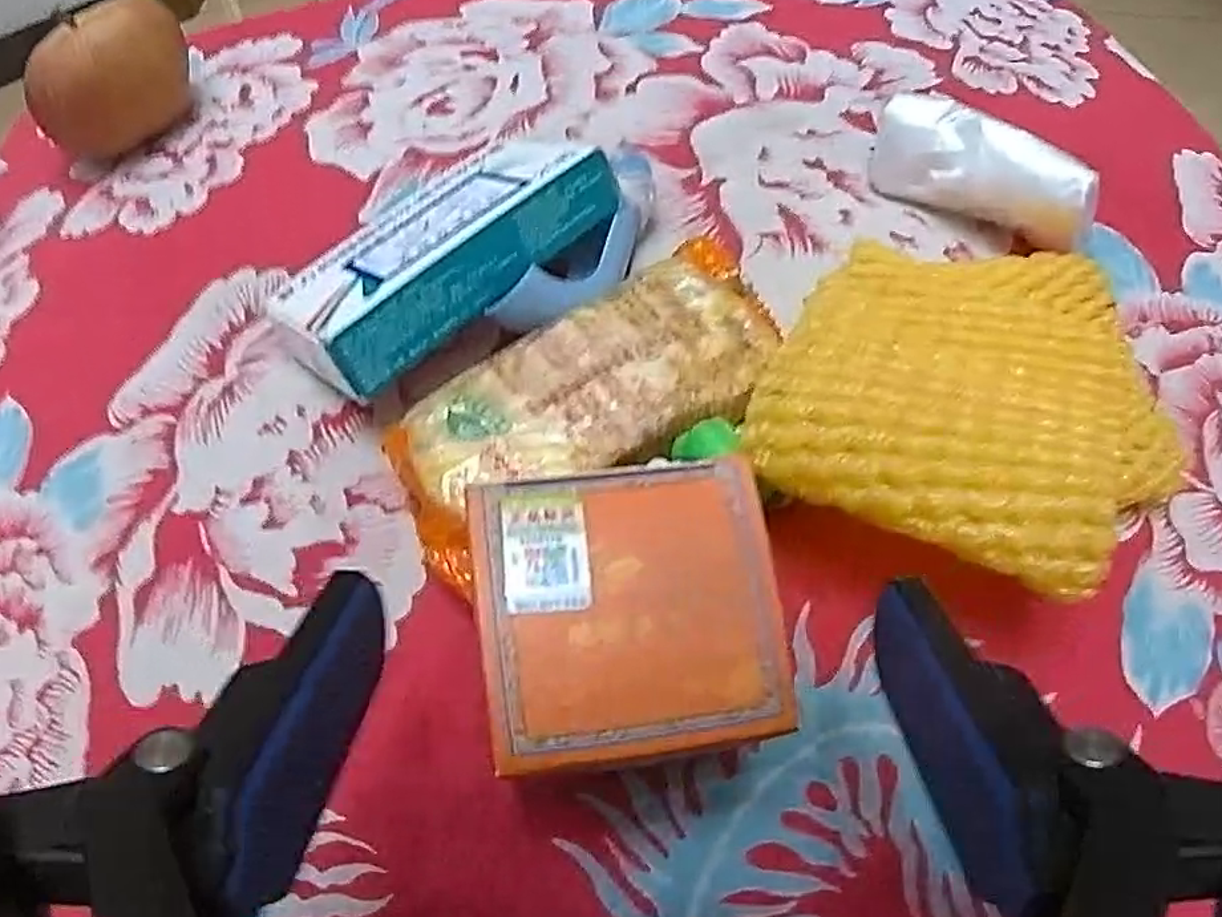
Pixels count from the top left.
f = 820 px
farther item, the silver wrapper at x=945, y=153 vs the orange box at x=627, y=592: the silver wrapper
the orange box at x=627, y=592 grasp width: 0.042 m
